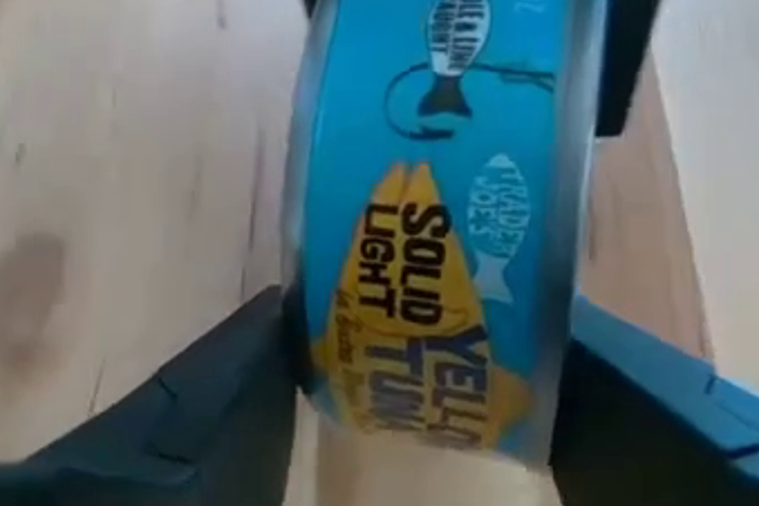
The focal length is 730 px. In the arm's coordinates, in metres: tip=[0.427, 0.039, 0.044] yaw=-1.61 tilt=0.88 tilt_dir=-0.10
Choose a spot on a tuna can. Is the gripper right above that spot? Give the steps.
Tuna can: pixel (444, 101)
Spot straight below the gripper: (424, 314)
Error right in the image ≈ -0.002 m
Error up in the image ≈ 0.011 m
Image right, in the arm's axes = (cos(yaw), sin(yaw)) = (cos(-1.61), sin(-1.61)) = (-0.039, -0.999)
Image up, in the arm's axes = (-sin(yaw), cos(yaw)) = (0.999, -0.039)
Move = error right × image right + error up × image up = -0.002 × (-0.039, -0.999) + 0.011 × (0.999, -0.039) = (0.011, 0.002) m
Target = tip + move = (0.427, 0.039) + (0.011, 0.002) = (0.438, 0.041) m
Length of the move = √(0.011² + 0.002²) = 0.011 m
Lined up (within 0.02 m)? 0.011 < 0.02, so yes
